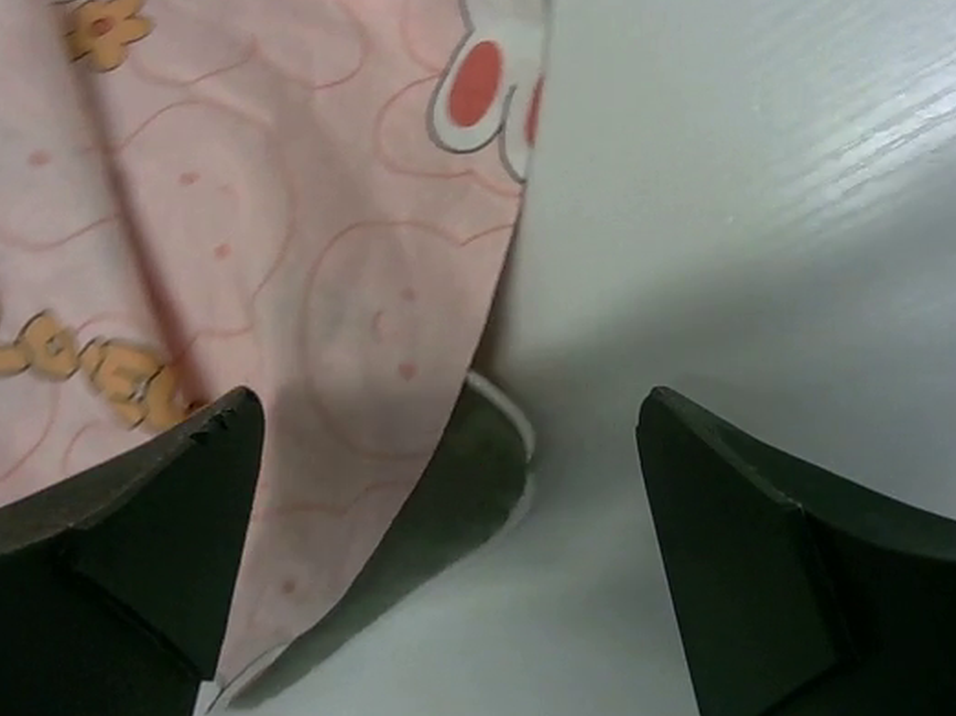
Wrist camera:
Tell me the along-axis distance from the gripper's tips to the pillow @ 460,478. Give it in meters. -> 0.011 meters
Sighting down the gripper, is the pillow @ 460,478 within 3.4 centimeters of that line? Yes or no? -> no
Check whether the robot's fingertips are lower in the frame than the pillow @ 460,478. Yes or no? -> no
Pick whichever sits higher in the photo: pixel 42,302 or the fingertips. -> pixel 42,302
